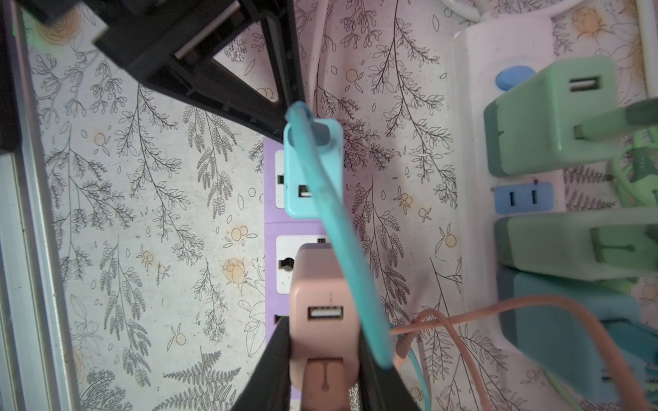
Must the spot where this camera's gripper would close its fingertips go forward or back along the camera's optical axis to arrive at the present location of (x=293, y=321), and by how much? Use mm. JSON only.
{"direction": "back", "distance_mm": 23}

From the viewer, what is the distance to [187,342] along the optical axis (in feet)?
0.587

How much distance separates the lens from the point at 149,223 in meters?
0.180

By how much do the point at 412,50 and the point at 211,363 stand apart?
26.8 centimetres

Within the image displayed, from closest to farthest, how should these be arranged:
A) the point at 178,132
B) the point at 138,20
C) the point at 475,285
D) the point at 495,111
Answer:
the point at 138,20 → the point at 495,111 → the point at 475,285 → the point at 178,132

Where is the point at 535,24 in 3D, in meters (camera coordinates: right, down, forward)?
(0.125, -0.098, 0.137)

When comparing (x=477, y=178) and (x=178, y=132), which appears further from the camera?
(x=178, y=132)

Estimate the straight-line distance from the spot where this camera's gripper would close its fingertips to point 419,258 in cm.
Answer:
10.2

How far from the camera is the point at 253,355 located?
17.6cm

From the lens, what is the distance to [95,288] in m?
0.183

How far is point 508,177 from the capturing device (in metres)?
0.138

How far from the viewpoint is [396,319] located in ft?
0.559

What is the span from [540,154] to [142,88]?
260 millimetres

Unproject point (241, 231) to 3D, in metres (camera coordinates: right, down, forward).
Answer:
(-0.064, 0.021, 0.177)

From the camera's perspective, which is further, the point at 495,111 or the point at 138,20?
the point at 495,111

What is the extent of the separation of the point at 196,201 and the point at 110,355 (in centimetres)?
13.4

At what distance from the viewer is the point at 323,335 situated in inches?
2.83

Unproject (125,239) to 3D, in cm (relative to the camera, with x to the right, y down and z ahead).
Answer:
(-15.7, 2.8, 18.1)

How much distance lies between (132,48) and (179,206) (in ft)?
0.426

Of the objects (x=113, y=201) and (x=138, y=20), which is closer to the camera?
(x=138, y=20)

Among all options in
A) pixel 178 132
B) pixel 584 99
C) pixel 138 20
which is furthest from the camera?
pixel 178 132

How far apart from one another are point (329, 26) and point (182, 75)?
5.18 inches

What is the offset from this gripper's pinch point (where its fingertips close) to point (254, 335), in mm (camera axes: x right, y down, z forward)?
(-55, 45, 81)

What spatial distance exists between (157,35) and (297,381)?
10.6 centimetres

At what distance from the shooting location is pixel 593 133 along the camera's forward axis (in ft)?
0.289

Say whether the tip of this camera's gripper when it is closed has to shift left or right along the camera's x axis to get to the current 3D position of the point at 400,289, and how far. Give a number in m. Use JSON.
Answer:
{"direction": "right", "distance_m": 0.055}

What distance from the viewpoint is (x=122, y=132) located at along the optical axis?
0.182m
